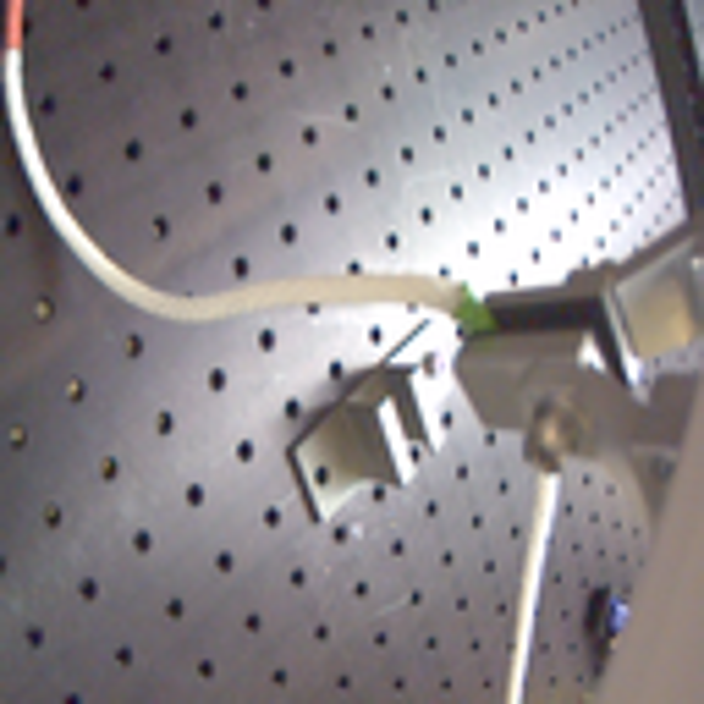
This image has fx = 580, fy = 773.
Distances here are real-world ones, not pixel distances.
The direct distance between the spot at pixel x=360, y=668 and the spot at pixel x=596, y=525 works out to 20.3 centimeters.
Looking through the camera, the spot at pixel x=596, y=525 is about 37.4 centimeters away.
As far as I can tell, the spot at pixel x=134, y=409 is 20.1 centimeters from the camera.
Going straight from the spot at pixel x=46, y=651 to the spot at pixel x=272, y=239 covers 15.0 centimeters.
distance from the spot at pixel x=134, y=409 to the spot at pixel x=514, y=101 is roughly 24.5 centimeters
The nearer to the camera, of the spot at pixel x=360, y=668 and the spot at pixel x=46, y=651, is the spot at pixel x=46, y=651.
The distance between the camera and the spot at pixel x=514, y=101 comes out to 31.8 centimeters.
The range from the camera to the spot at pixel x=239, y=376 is 22.5 centimeters.
